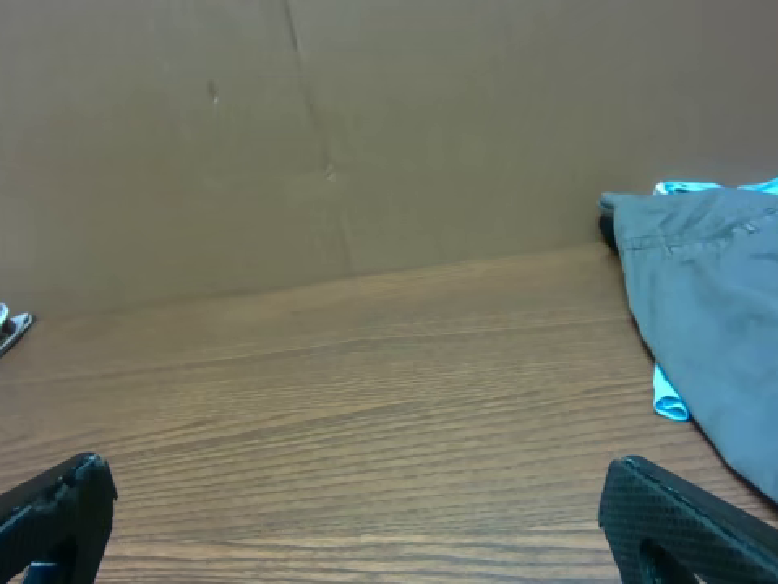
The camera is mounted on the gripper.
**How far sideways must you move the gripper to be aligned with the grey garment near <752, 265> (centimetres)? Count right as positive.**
30.2

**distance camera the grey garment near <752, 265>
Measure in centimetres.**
39.9

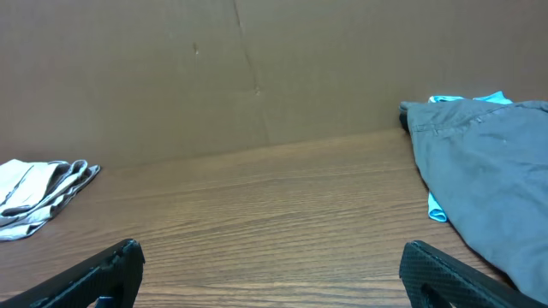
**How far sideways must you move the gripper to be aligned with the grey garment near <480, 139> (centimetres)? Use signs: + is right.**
30.2

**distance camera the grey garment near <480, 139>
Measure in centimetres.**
39.9

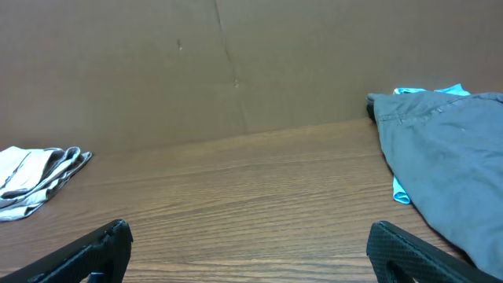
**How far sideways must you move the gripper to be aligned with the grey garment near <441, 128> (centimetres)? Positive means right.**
30.2

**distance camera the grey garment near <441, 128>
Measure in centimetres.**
39.9

